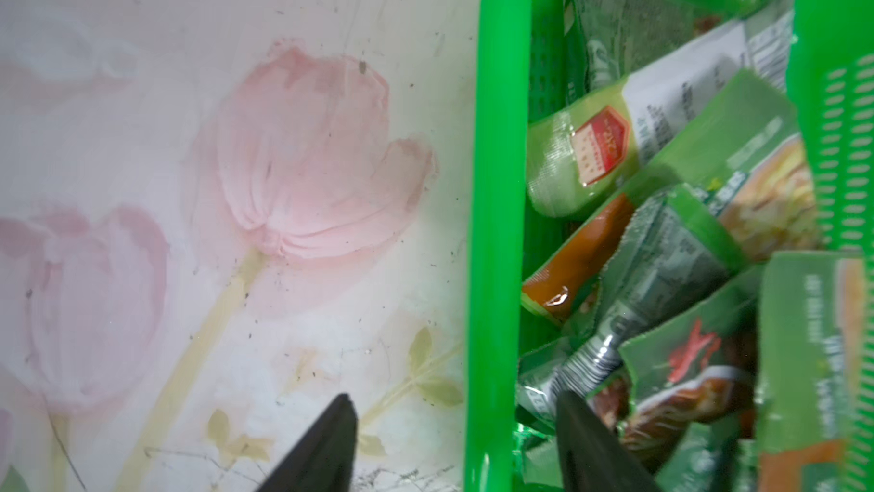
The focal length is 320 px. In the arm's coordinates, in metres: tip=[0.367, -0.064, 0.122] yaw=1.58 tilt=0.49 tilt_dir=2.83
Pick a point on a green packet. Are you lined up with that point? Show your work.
Green packet: at (813, 291)
Where the gripper would land: (456, 410)
Gap right in the picture ≈ 0.136 m
Gap up in the picture ≈ 0.027 m
Picture right, in the arm's axes = (cos(yaw), sin(yaw)) = (cos(1.58), sin(1.58)) = (-0.009, 1.000)
Picture up, in the arm's axes = (-sin(yaw), cos(yaw)) = (-1.000, -0.009)
Move = gap right * picture right + gap up * picture up = 0.136 * (-0.009, 1.000) + 0.027 * (-1.000, -0.009) = (-0.028, 0.136) m
Goal = tip + move = (0.367, -0.064) + (-0.028, 0.136) = (0.339, 0.072) m
Distance to move = sqrt((-0.028)^2 + 0.136^2) = 0.139 m
Lined up (within 0.02 m)? 0.139 >= 0.02, so no
